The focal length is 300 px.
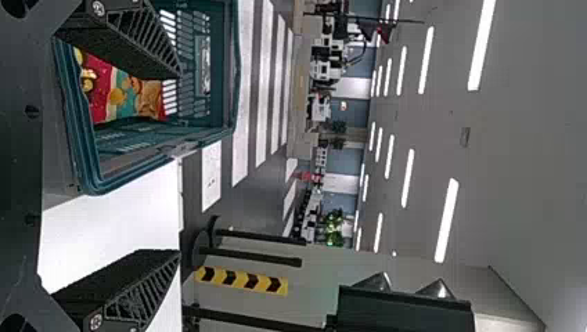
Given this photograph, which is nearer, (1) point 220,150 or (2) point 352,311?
(2) point 352,311

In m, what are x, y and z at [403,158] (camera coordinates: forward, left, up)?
(6.887, -2.522, 0.144)

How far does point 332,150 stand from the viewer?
42.219 ft

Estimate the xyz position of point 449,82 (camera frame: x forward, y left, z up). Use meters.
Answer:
(4.543, -2.367, 1.257)

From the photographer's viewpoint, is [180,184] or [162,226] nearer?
[162,226]

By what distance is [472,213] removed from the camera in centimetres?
340.4

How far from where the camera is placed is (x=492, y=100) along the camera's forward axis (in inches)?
127.34

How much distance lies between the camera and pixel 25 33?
12.0cm

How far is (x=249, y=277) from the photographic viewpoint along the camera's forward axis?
8.068 feet

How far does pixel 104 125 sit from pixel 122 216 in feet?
0.47

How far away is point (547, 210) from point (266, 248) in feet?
8.02

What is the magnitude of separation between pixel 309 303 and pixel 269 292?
337 mm

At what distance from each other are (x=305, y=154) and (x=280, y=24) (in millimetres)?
2884

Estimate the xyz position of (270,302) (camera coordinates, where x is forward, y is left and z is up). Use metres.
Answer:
(2.465, 0.189, -1.136)

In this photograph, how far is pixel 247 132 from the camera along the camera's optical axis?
3.56 metres

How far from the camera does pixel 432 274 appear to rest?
273.6 centimetres

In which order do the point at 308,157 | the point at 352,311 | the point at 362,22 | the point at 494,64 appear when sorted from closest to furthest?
the point at 352,311
the point at 494,64
the point at 362,22
the point at 308,157

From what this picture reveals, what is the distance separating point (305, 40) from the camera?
277.12 inches

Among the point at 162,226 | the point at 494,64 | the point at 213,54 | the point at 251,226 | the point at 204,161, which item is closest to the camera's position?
the point at 213,54

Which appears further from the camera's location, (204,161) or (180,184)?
(204,161)

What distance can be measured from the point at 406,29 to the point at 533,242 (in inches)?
281.05

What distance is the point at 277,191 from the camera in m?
6.00

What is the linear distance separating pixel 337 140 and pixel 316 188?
229.4cm
